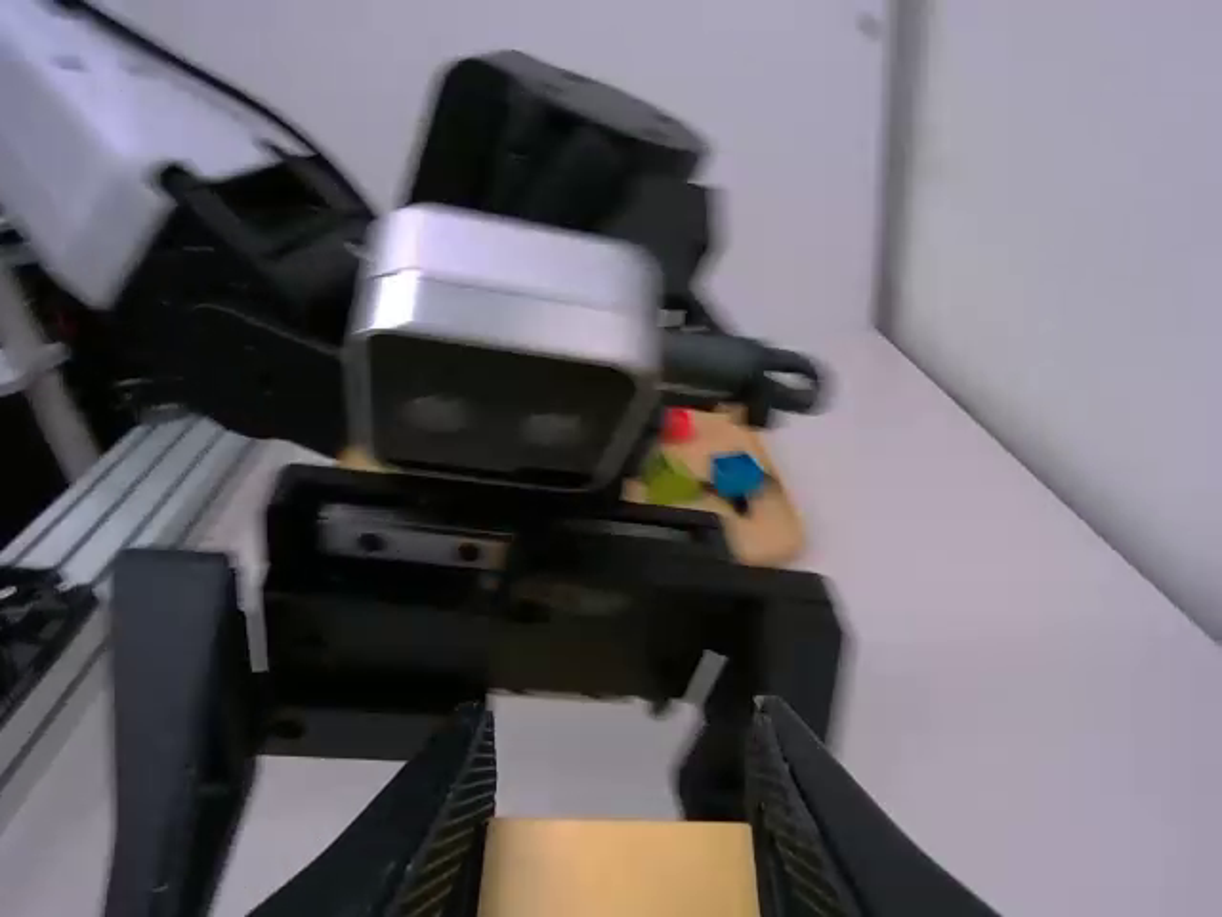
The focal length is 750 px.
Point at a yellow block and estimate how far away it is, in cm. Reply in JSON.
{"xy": [617, 872], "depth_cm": 8.4}
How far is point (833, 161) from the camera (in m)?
0.786
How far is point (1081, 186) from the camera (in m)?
0.523
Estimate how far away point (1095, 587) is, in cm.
46.5
